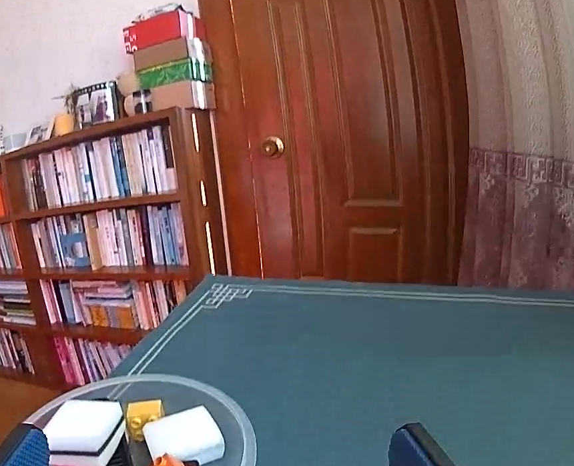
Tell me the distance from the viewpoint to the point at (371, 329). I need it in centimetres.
It's roughly 50.8 centimetres from the lens.

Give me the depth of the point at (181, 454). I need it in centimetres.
That's 27.7 centimetres.

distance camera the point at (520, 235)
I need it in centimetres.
66.7 centimetres or so.

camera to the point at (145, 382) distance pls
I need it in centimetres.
Maybe 36.2 centimetres.

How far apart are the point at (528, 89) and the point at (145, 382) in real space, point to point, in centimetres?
Looks like 74.4 centimetres.

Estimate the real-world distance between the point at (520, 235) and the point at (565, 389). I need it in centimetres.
Roughly 37.8 centimetres.

